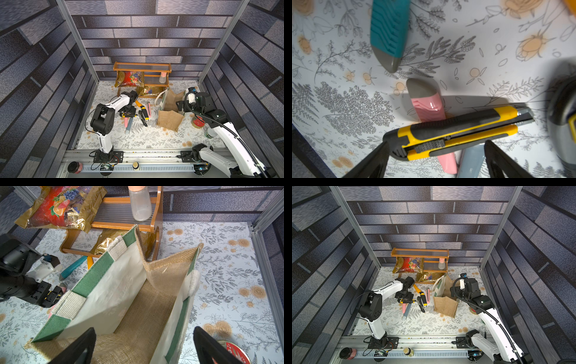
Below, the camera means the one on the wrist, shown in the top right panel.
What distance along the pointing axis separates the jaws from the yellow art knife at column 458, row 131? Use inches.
0.3 inches

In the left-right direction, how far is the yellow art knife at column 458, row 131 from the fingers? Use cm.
Right: 2.2 centimeters

